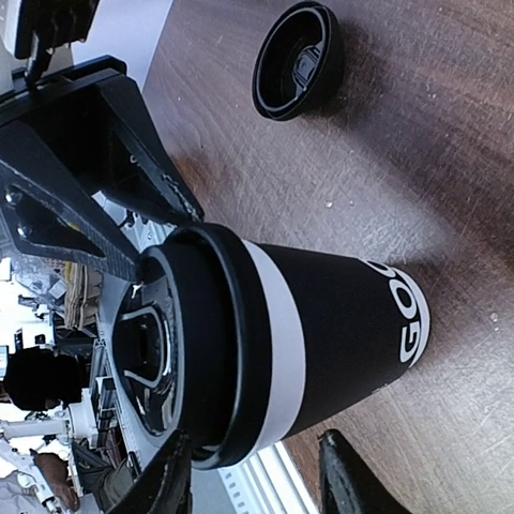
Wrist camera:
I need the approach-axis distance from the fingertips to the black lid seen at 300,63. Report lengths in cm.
20.6 centimeters

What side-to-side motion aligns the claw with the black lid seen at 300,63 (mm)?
34 millimeters right

